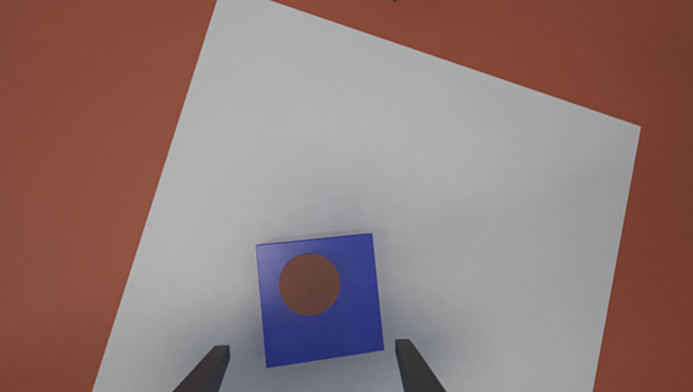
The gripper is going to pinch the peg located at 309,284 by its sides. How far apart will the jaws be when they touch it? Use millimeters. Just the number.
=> 42
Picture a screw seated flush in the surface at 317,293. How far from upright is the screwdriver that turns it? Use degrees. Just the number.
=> 0
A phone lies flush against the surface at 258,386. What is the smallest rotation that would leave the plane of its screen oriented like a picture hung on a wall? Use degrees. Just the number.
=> 90
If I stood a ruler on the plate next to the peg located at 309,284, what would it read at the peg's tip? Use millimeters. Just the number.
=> 8
